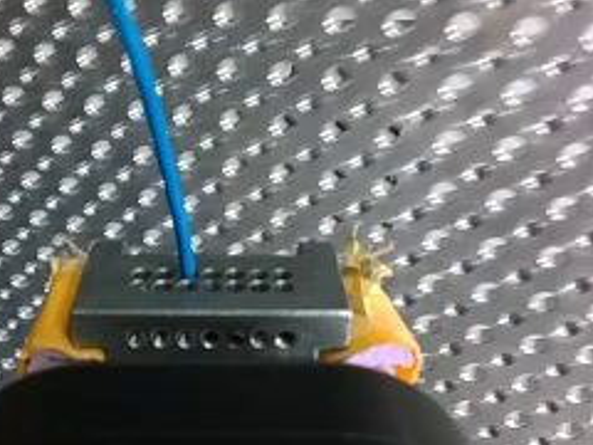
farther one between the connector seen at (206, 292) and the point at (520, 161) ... the point at (520, 161)
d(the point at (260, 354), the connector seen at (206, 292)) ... 1.3 cm
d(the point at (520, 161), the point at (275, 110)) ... 8.8 cm
